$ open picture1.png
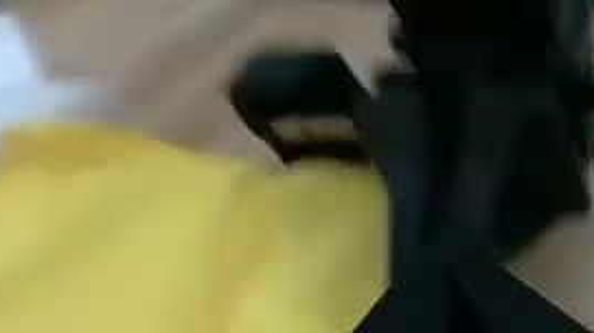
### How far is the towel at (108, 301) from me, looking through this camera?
0.26 m.

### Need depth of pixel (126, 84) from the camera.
0.38 m.

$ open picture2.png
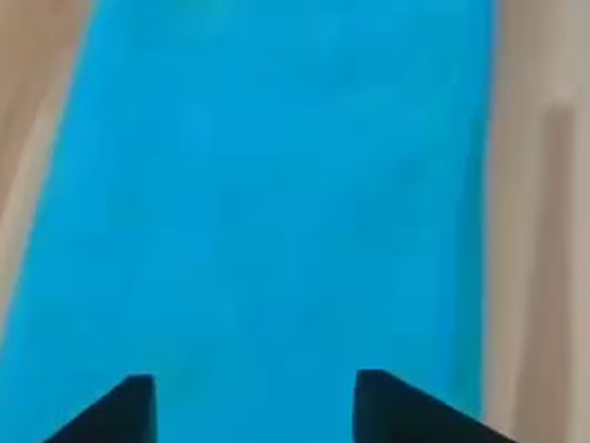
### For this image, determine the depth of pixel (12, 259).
0.24 m.

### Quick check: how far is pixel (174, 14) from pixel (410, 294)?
0.14 m.

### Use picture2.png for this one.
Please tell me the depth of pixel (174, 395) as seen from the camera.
0.22 m.

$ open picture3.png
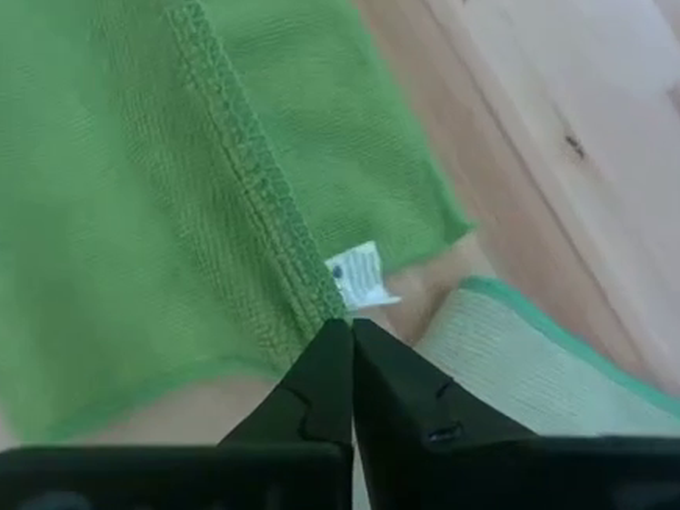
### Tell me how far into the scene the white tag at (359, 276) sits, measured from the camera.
0.17 m.

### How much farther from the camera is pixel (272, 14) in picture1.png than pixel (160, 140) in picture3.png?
0.27 m.

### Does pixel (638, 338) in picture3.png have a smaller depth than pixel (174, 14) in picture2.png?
Yes.

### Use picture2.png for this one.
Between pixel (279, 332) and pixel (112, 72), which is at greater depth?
Pixel (112, 72).

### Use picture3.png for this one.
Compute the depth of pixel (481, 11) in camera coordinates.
0.20 m.

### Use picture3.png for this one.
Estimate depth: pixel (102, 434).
0.15 m.

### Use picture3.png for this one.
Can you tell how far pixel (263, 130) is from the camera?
0.17 m.

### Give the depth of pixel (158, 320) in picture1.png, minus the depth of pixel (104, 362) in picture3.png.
0.10 m.

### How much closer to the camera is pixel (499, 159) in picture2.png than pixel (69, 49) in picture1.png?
0.16 m.

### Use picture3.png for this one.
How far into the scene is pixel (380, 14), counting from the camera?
0.19 m.

